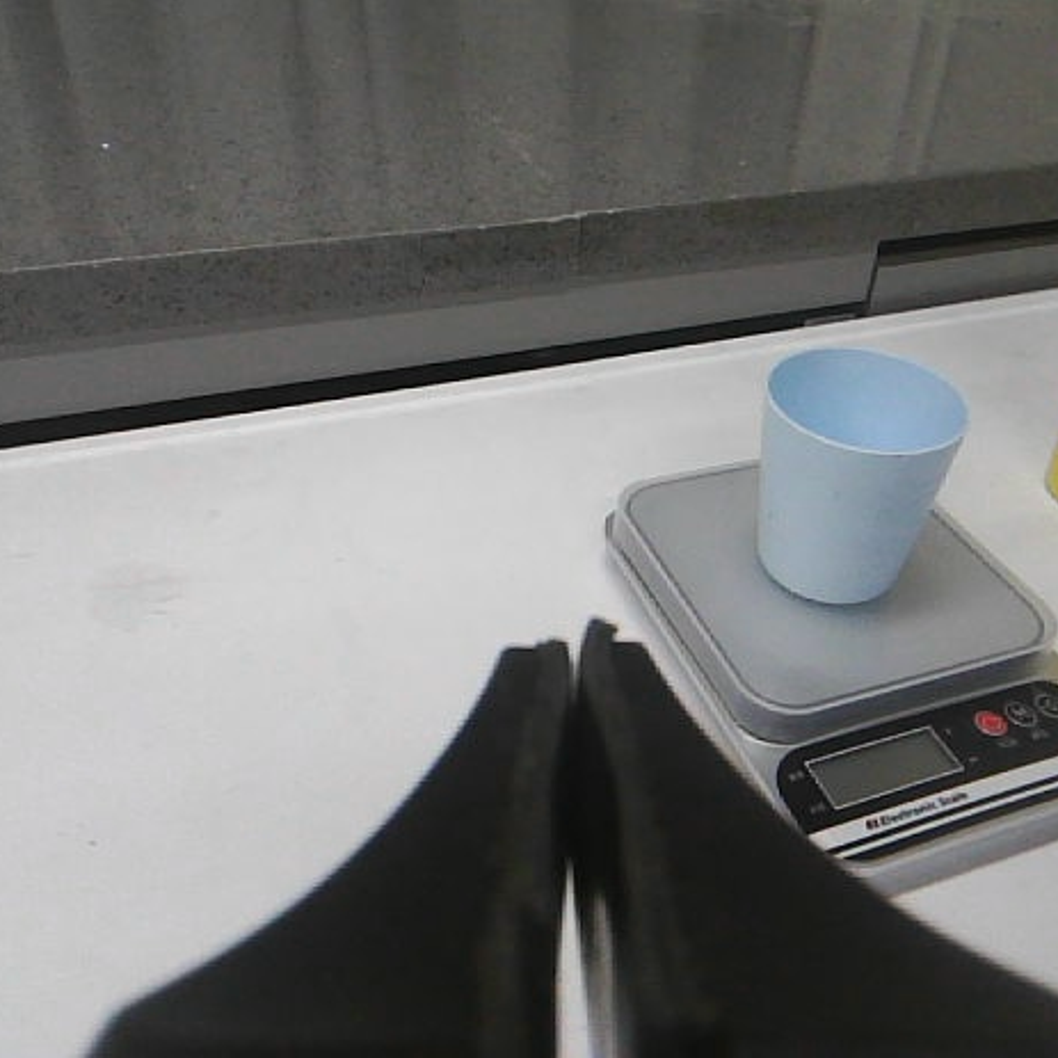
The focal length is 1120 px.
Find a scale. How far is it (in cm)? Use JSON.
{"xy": [917, 725], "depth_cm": 41.9}
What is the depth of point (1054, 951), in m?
0.369
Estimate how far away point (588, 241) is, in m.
0.618
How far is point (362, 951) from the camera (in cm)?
6.3
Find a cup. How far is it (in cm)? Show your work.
Pixel: (860, 423)
Edge pixels: (818, 599), (879, 353)
Size in the image = sqrt((879 - 818)^2 + (599 - 353)^2) = 253 px
Real size: about 10.1 cm
Distance from the camera = focal length * real size / size in the image = 1120 * 10.1 / 253 = 44.7 cm
